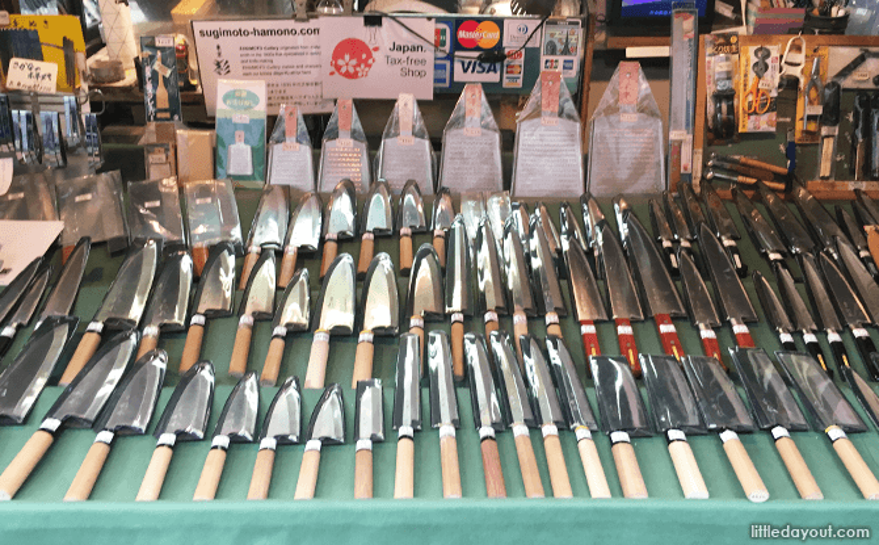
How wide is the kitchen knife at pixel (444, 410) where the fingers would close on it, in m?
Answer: 0.041 metres.
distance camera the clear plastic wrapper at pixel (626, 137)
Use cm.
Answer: 217.1 centimetres.
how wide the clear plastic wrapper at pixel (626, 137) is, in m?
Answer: 0.165 metres.
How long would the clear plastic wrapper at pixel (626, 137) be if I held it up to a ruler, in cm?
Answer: 29.6 centimetres.
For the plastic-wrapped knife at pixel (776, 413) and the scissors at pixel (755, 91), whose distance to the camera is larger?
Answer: The scissors.
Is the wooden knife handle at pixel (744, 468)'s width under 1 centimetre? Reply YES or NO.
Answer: NO.
